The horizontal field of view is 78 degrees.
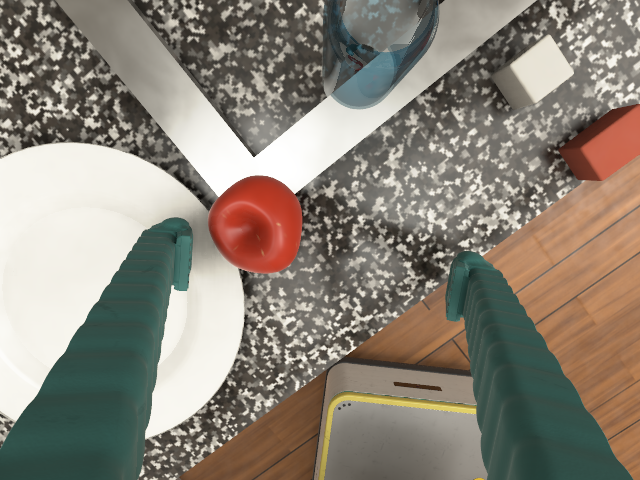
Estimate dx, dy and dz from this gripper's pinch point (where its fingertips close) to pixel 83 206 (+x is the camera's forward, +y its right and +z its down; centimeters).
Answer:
(2.1, -19.4, -4.6)

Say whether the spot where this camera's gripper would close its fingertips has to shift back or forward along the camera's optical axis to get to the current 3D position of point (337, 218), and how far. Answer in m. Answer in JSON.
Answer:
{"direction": "forward", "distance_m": 0.029}

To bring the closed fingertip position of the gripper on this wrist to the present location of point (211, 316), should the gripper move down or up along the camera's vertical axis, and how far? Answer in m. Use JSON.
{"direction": "down", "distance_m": 0.045}

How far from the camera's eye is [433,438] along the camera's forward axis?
1080 mm

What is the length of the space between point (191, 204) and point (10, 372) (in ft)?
0.718

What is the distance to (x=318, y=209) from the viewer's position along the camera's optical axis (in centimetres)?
33.0

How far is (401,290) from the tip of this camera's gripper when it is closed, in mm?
84

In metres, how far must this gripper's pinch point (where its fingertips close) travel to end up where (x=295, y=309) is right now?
0.064

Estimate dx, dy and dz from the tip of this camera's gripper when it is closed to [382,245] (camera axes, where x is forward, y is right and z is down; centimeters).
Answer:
(3.3, 5.2, -1.4)

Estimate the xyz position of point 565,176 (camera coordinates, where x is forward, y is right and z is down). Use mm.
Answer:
(325, 202, -52)

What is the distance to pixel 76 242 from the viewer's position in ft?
1.084

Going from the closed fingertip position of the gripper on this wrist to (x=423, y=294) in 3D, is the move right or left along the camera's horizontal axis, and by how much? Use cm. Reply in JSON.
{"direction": "right", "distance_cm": 8.9}

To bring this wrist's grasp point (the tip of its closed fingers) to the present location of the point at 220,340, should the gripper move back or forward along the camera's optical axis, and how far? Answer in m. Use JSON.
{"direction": "forward", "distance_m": 0.031}

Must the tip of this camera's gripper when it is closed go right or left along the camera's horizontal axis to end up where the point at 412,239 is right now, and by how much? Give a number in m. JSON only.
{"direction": "right", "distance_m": 0.077}

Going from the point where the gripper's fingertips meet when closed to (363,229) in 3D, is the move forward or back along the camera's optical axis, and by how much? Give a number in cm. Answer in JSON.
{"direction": "forward", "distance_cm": 3.1}

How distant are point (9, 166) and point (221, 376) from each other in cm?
23.6

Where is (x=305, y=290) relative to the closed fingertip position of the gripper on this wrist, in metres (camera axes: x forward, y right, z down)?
(0.040, -0.013, 0.025)

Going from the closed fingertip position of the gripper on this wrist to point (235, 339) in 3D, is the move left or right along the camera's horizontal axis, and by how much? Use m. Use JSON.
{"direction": "left", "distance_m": 0.071}

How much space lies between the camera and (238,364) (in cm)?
35.5

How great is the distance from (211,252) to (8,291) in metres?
0.182
